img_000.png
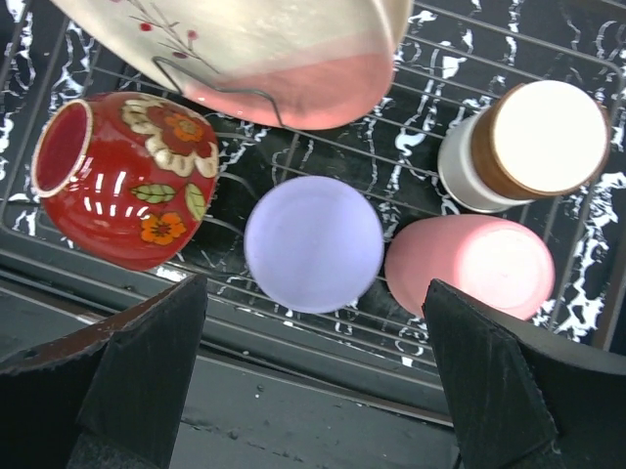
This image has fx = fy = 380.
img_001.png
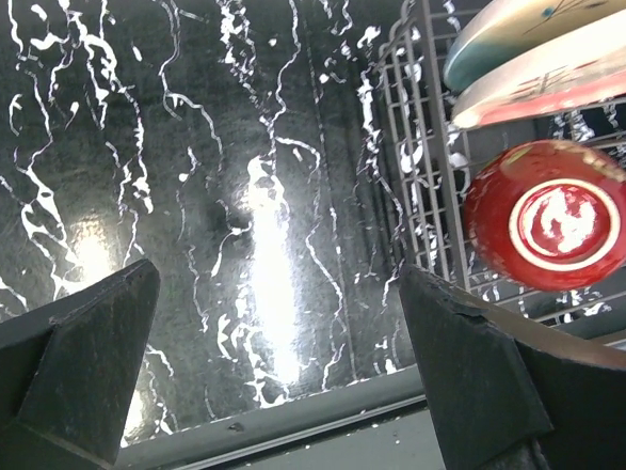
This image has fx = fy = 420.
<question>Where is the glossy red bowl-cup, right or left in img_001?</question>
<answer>right</answer>
